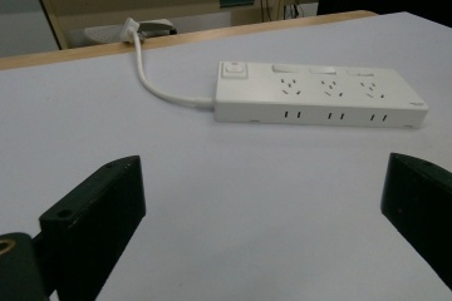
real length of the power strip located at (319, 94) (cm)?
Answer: 21.2 cm
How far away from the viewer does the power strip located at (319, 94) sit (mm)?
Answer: 276 mm
